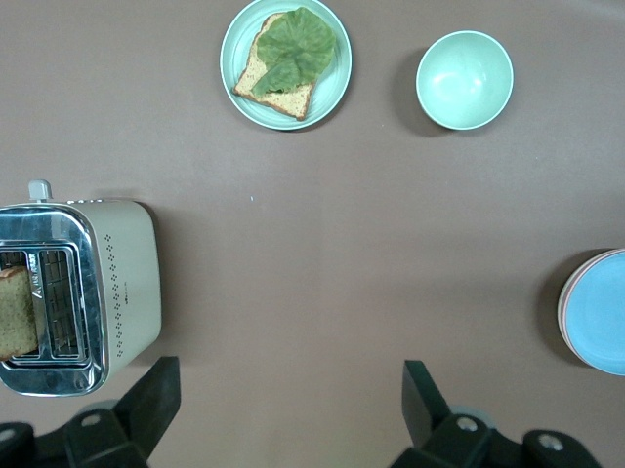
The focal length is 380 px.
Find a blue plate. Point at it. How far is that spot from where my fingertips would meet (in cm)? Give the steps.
Where the fingertips would meet: pixel (291, 380), depth ≈ 16.4 cm
Blue plate: pixel (330, 87), depth ≈ 57.6 cm
Forward = object depth - fingertip depth = 57.6 - 16.4 = 41.2 cm
Right of the fingertips ≈ 3.3 cm
Down from the fingertips ≈ -29.3 cm
Straight-line distance = √(forward² + right² + down²) = √(41.2² + 3.3² + (-29.3)²) = 50.7 cm
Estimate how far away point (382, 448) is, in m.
0.659
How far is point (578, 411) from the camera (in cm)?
63.3
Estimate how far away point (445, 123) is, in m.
0.559
